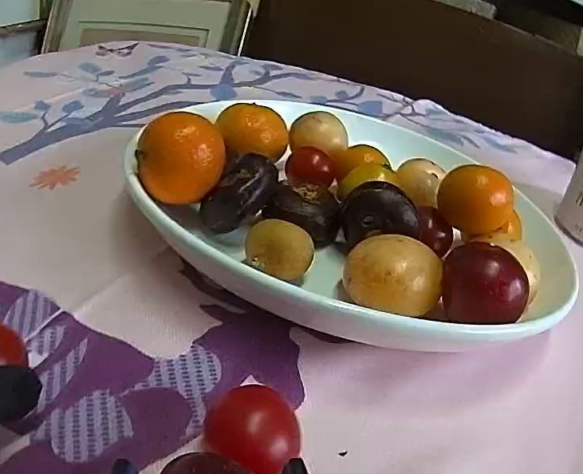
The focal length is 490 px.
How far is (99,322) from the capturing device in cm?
18.5

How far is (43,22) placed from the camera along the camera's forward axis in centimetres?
132.2

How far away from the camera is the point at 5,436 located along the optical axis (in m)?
0.132

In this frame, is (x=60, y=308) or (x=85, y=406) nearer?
(x=85, y=406)

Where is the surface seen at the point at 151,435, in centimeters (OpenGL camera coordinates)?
(-4.5, -6.4, -14.5)

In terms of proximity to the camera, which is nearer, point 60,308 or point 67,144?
point 60,308

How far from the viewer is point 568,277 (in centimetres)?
23.3

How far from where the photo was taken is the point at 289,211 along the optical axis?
0.235 m

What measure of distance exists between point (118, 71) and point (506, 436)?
511 mm

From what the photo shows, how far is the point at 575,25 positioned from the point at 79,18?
1.315 metres

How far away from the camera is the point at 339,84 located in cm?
56.3

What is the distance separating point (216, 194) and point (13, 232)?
0.110 meters

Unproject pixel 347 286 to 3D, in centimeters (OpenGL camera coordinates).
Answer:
(2.4, -2.0, -21.0)

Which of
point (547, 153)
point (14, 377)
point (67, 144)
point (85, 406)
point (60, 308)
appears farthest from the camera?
point (547, 153)

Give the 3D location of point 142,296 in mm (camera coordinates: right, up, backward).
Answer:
(-63, -24, -202)

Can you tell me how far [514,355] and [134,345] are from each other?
17.7 centimetres

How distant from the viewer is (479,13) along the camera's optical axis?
104.3cm

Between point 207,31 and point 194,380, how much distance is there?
1.173 metres

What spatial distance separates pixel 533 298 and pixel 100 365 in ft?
0.656

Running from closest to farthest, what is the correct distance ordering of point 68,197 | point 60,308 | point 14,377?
1. point 14,377
2. point 60,308
3. point 68,197

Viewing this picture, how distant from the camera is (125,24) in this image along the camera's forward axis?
1.230m

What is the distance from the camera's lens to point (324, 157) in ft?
0.941

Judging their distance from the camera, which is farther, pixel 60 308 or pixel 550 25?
pixel 550 25
